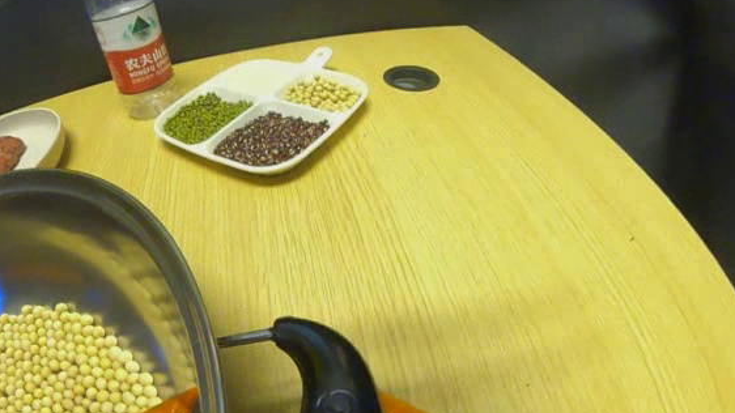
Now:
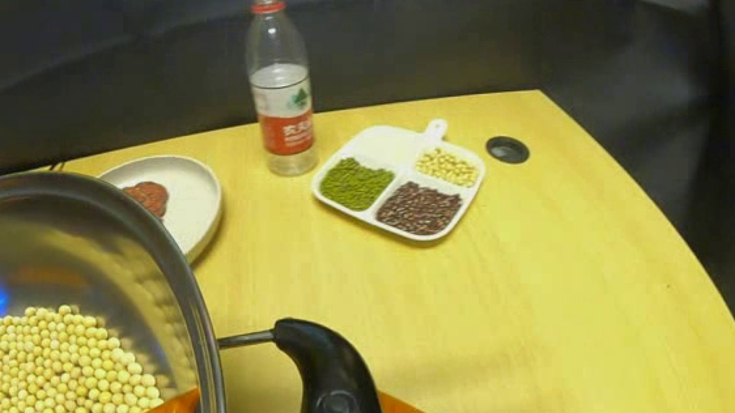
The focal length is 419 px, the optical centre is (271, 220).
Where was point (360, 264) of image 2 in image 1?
[192, 205]
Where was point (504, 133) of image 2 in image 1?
[410, 63]
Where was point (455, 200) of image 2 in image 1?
[321, 127]
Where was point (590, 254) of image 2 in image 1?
[511, 188]
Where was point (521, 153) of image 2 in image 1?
[428, 82]
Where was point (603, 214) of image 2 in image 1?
[534, 143]
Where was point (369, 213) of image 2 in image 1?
[206, 146]
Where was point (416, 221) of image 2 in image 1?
[261, 152]
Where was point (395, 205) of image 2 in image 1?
[242, 137]
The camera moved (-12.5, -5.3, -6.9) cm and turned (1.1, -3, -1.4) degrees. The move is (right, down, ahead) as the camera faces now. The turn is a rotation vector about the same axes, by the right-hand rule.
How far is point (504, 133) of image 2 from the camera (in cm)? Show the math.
In image 1: (410, 63)
Lens distortion: too large to triangulate
Depth by eye ≈ 46.9 cm
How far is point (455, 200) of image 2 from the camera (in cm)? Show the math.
In image 1: (321, 127)
Lens distortion: too large to triangulate
Depth by eye ≈ 38.7 cm
